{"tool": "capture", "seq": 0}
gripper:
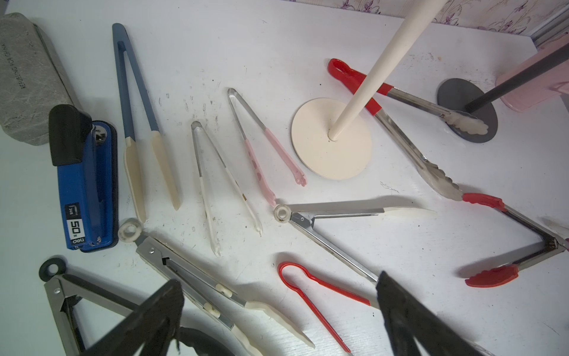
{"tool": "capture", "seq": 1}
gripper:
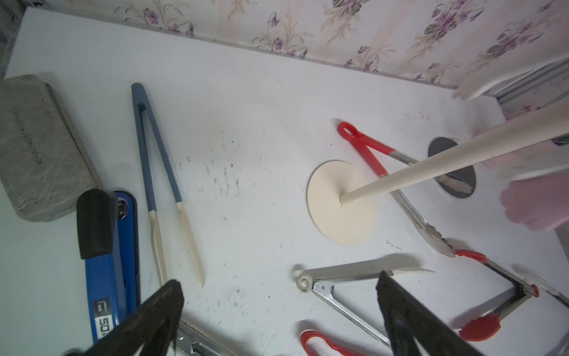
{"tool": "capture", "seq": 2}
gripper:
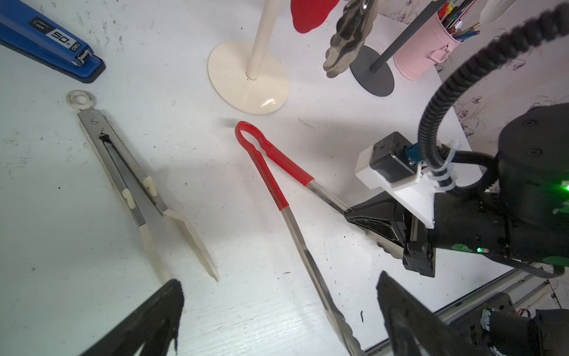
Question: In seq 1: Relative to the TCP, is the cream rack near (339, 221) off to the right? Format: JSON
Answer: {"result": true}

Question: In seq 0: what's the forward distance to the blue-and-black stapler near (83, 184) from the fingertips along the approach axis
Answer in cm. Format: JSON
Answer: {"result_cm": 12.1}

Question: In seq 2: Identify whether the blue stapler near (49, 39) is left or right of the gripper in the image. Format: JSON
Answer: {"result": "left"}

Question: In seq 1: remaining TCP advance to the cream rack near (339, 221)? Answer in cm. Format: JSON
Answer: {"result_cm": 20.5}

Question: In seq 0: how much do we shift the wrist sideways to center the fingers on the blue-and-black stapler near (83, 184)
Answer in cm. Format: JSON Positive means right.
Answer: {"right_cm": -20.9}

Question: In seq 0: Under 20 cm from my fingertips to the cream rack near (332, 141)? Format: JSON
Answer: {"result": false}

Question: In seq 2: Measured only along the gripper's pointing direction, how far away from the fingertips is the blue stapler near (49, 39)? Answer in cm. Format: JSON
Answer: {"result_cm": 18.7}

